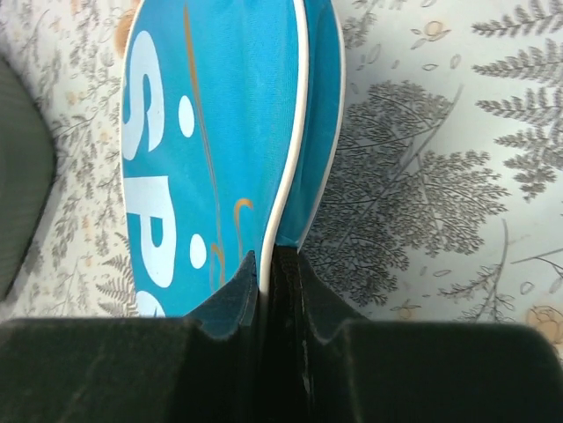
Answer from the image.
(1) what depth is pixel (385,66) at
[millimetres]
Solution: around 194 millimetres
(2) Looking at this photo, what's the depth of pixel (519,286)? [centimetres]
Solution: around 17.2 centimetres
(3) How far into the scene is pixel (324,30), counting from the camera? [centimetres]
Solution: around 12.2 centimetres
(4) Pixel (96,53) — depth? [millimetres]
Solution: around 324 millimetres
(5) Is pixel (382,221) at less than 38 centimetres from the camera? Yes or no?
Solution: yes
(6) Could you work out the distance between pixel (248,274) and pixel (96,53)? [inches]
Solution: around 12.6 inches
